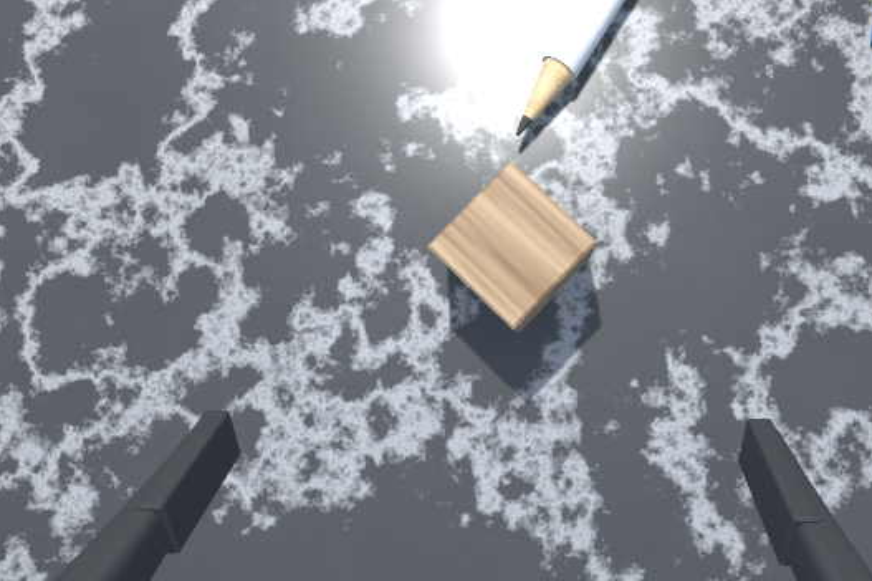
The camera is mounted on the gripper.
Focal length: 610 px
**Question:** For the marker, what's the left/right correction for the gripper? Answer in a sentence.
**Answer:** It's 2.5 cm to the right.

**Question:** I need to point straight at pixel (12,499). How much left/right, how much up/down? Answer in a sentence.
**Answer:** The offset is 21.7 cm to the left and 12.0 cm down.

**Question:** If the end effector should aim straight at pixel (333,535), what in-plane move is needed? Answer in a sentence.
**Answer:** Translate 7.5 cm to the left and 12.8 cm down.

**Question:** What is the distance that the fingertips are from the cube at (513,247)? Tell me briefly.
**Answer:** Looks like 10.7 cm.

